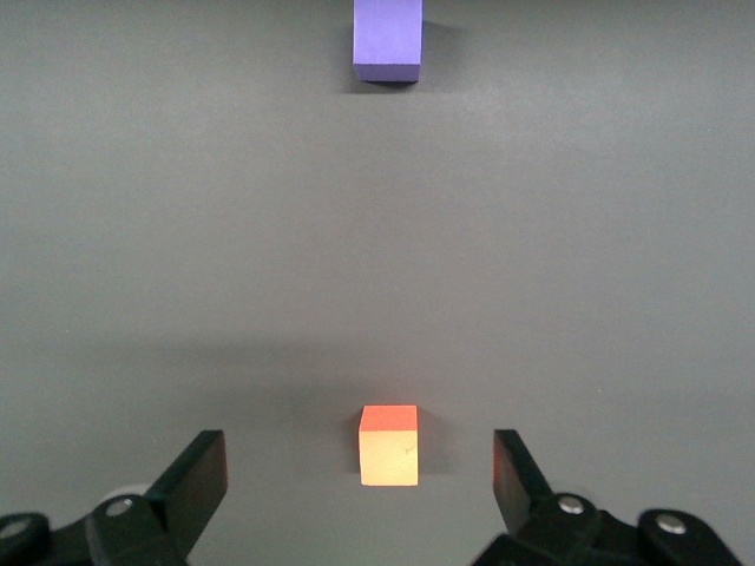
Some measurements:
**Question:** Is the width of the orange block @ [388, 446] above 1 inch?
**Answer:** yep

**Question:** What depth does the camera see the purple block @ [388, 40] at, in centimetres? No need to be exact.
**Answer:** 40 centimetres or so.

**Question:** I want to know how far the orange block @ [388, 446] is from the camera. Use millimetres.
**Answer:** Roughly 473 millimetres from the viewpoint.

